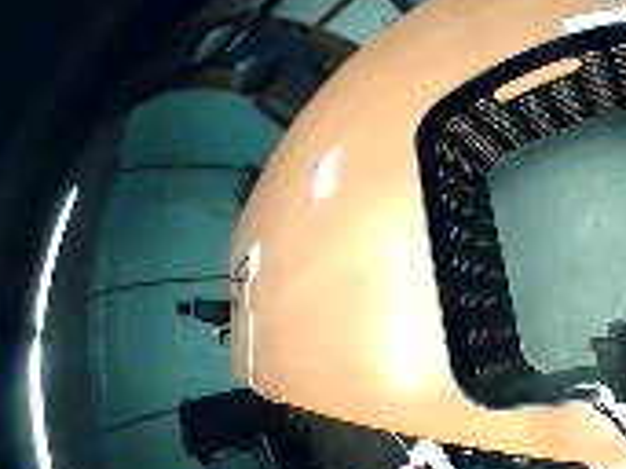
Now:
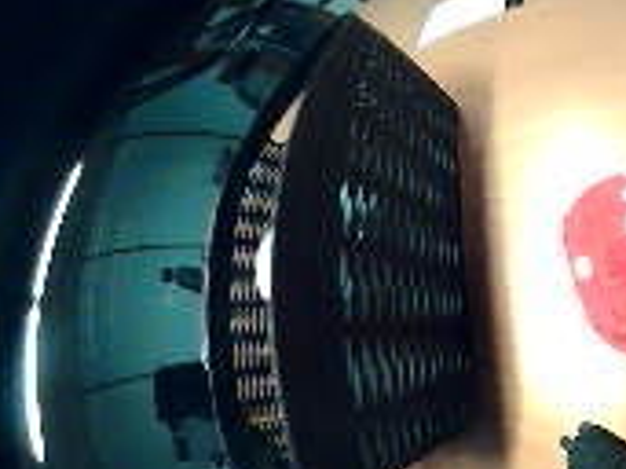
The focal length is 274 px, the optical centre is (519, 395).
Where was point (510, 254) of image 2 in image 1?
out of view
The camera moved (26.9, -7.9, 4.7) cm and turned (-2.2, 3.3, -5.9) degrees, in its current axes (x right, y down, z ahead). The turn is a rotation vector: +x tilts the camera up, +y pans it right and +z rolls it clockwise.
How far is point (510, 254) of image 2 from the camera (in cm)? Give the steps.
Same point in image 1: out of view, so can't triangulate
Depth ≈ 17.7 cm
